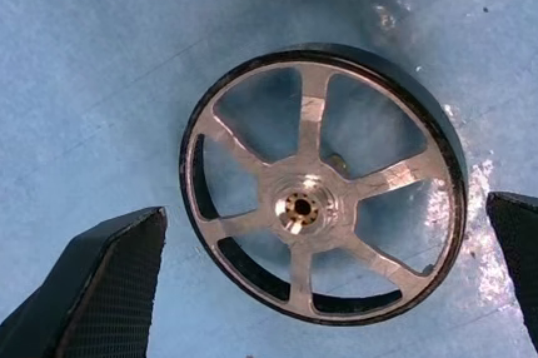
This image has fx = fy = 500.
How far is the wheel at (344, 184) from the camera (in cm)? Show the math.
True size ≈ 8.1 cm
Edge pixels: (182, 184), (466, 184)
Size in the image = 466 - 182 = 284 px
Distance from the camera = focal length × true size / size in the image = 500 × 8.1 / 284 = 14.3 cm
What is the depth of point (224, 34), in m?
0.147
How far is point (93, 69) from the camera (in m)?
0.155
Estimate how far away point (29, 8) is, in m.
0.150
